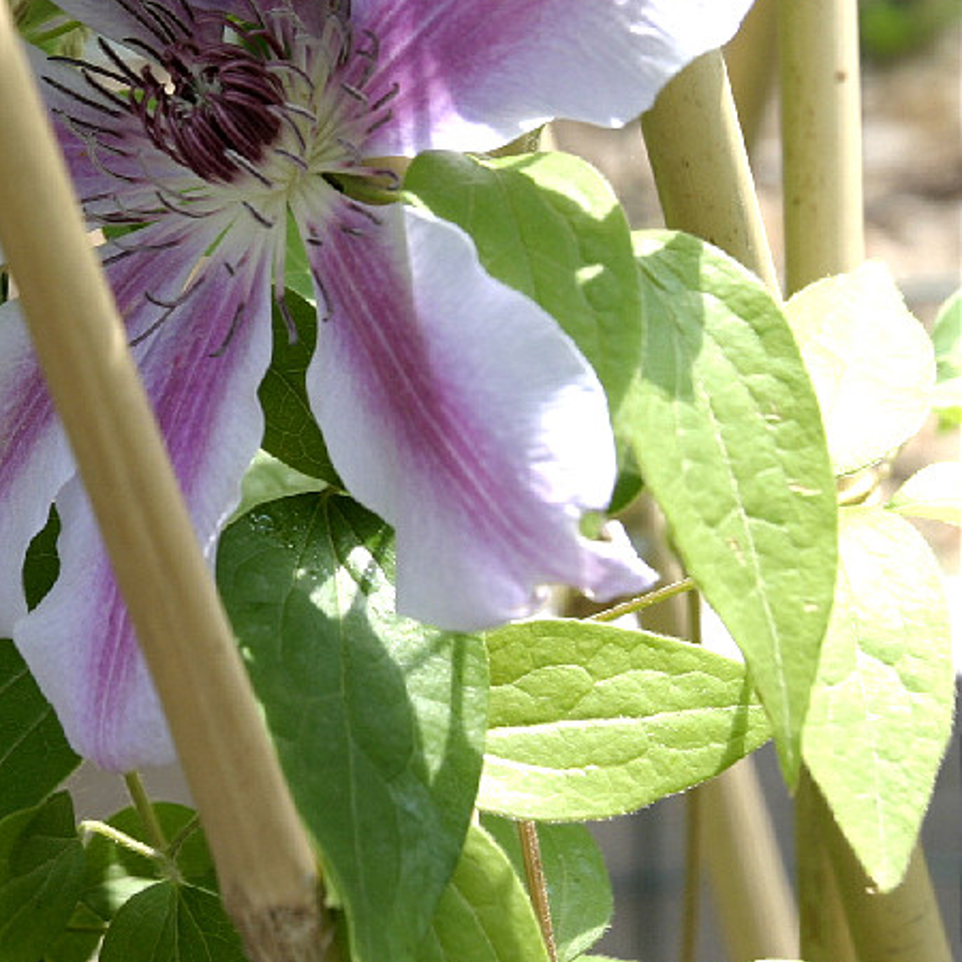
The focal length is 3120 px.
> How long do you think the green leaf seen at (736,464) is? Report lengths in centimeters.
7cm
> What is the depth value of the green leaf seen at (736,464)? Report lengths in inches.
16in
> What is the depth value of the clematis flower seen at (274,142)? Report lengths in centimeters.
44cm
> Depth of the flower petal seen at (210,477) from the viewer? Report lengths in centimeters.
41cm
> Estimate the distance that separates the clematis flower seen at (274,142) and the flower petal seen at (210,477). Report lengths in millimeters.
54mm
